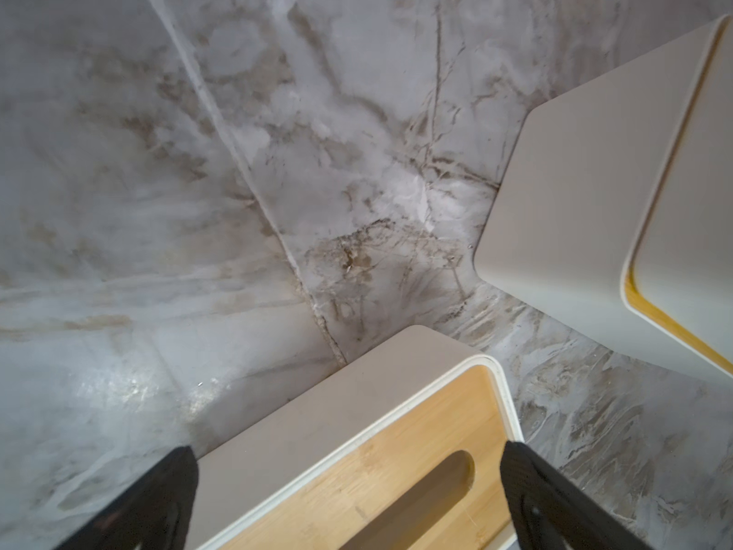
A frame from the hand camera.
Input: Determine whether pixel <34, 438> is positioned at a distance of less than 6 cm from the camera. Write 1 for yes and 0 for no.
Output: 0
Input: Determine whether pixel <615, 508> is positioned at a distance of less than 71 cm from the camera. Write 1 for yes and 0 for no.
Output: 1
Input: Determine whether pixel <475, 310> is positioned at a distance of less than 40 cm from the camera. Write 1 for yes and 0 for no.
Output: 1
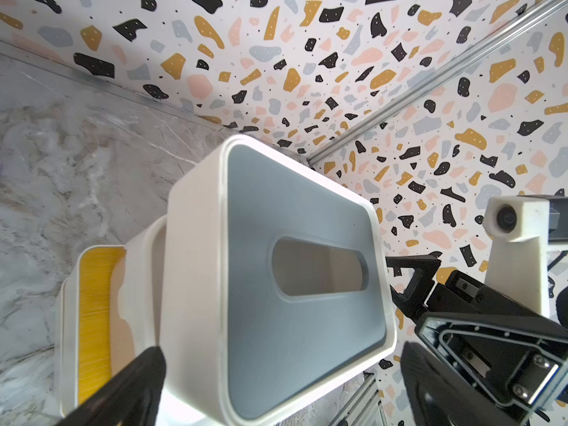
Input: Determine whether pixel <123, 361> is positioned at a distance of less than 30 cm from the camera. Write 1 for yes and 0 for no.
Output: 1
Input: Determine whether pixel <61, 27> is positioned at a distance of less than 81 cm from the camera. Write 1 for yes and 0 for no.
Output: 1
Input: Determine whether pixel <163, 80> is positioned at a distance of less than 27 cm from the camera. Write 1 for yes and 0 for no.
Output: 0
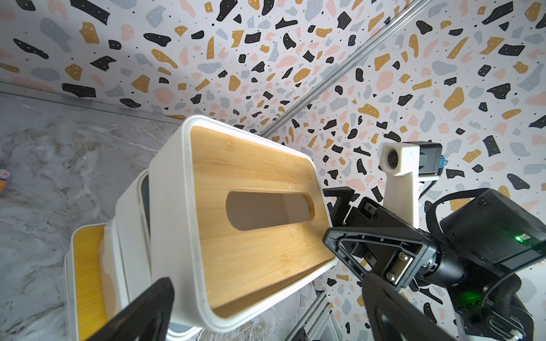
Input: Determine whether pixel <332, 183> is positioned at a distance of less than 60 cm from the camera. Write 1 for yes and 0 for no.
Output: 0
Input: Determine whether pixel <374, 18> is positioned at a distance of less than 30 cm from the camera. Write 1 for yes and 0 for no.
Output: 0
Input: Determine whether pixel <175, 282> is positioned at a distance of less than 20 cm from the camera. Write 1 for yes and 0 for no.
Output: 1
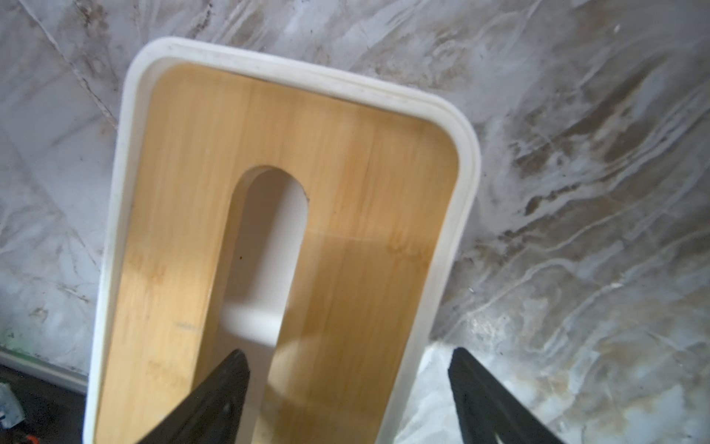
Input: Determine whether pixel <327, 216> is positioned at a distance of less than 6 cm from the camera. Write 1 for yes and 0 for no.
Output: 0
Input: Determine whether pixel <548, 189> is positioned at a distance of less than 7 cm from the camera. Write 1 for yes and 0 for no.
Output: 0
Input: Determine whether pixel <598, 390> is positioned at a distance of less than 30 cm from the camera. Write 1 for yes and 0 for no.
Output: 1
